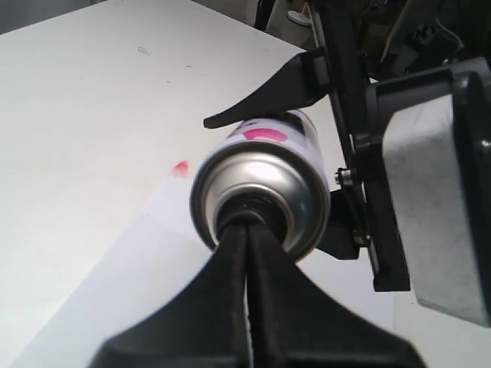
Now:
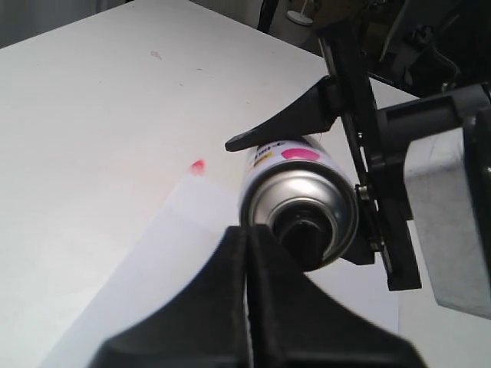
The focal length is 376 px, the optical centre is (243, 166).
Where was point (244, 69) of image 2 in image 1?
[236, 67]
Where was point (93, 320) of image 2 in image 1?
[53, 338]
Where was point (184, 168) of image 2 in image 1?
[166, 170]
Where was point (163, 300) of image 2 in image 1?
[132, 316]
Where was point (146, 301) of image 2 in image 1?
[113, 317]
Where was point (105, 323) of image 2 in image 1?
[65, 342]
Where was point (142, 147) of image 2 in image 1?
[121, 147]
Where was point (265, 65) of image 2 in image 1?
[258, 63]
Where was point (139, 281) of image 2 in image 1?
[107, 294]
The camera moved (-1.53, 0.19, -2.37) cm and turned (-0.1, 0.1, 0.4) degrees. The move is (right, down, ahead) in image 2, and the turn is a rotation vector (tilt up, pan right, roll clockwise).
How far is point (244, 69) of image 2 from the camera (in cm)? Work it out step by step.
Same point in image 1: (236, 67)
Lens distortion: small
Without the rotation = (236, 67) rotated by (0.1, -0.1, -0.4) degrees = (235, 66)
Shift in x = 235 - 244 = -9 px, too small to triangulate
Estimated depth: about 62.2 cm
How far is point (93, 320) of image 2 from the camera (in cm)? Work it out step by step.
Same point in image 1: (53, 338)
Lens distortion: small
Without the rotation = (53, 338) rotated by (0.1, -0.1, -0.4) degrees = (54, 339)
Shift in x = 54 - 93 = -39 px
Pixels from centre = 54 - 243 = -189 px
Depth = (focal length * move right - pixels from centre * move ahead) / shift = (376 * (-1.53) - (-189) * (-2.37)) / (-39) = (-575.28 - 447.93) / (-39) = -1023.21 / (-39) = 26.2 cm
